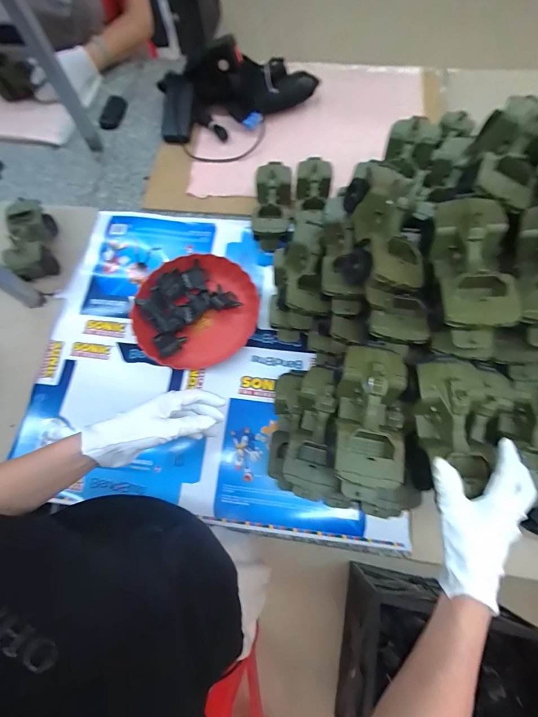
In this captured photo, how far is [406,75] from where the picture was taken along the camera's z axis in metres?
0.837

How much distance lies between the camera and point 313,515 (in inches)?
21.42

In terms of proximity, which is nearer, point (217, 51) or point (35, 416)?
point (35, 416)

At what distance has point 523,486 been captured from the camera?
13.61 inches

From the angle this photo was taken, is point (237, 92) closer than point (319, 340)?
No

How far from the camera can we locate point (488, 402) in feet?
1.441

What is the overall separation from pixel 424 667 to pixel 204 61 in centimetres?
111.8

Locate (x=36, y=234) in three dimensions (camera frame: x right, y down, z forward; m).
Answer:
(-0.508, -0.270, 0.710)

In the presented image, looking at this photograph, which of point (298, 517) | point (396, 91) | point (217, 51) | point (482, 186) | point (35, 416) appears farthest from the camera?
point (396, 91)

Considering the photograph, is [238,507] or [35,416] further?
[35,416]

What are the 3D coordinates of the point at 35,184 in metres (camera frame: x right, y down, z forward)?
(-0.545, -0.407, 0.757)

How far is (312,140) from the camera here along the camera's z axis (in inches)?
32.16

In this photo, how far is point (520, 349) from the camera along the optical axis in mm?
433

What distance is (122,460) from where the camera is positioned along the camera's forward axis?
0.360m

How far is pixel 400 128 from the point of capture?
1.757ft

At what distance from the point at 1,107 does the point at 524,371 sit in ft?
4.266

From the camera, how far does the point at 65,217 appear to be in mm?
771

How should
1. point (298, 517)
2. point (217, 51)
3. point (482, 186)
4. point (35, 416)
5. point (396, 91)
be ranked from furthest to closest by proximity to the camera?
1. point (396, 91)
2. point (217, 51)
3. point (35, 416)
4. point (298, 517)
5. point (482, 186)

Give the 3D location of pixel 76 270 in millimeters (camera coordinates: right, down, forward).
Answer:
(-435, -199, 737)

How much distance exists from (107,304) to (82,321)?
0.061 metres

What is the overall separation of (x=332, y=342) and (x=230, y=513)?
1.105ft

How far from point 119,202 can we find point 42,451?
63.8 centimetres

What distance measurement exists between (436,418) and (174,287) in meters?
0.523
